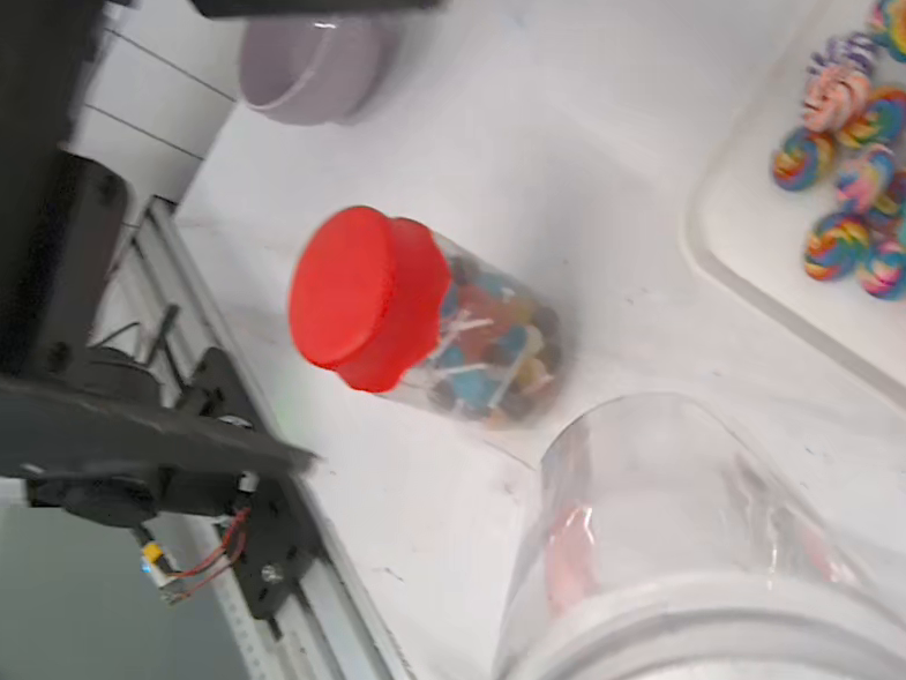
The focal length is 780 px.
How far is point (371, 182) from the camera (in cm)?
52.5
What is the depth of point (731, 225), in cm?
35.1
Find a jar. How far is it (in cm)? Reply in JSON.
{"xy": [405, 313], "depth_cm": 30.6}
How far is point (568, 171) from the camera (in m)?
0.420
